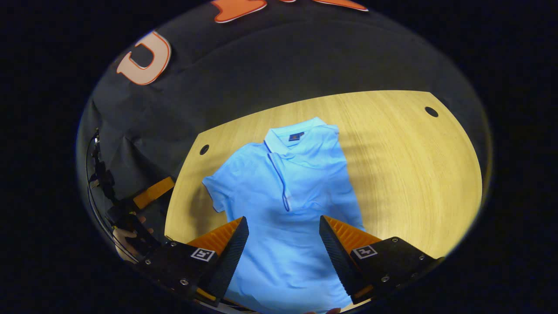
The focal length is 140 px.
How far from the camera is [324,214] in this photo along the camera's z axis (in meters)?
0.216

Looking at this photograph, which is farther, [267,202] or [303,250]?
[267,202]

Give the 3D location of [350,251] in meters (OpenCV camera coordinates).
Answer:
(0.049, 0.071, 0.067)

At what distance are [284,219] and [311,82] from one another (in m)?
0.444

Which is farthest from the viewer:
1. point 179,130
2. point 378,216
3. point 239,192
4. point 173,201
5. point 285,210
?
point 179,130

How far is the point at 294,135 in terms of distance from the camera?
1.175 feet

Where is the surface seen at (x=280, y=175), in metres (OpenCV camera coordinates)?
(0.000, 0.037, 0.295)

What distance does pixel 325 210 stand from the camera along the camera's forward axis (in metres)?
0.219

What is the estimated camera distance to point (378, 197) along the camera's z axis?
195mm

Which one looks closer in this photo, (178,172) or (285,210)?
(285,210)

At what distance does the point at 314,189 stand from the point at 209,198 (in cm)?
28.9

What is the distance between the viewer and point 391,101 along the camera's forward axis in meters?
0.307

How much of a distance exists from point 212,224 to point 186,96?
51.3cm

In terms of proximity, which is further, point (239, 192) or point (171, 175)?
point (171, 175)

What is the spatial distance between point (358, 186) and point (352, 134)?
145 millimetres

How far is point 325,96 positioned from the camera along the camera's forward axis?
428 millimetres

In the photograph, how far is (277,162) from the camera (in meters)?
0.311

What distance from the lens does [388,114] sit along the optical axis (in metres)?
0.287

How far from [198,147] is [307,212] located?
0.554m

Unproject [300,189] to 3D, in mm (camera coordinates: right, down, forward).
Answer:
(40, 64, 262)

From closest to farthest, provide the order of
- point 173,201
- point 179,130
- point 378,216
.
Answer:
point 378,216
point 173,201
point 179,130

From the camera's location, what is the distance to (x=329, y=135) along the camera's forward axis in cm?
29.4
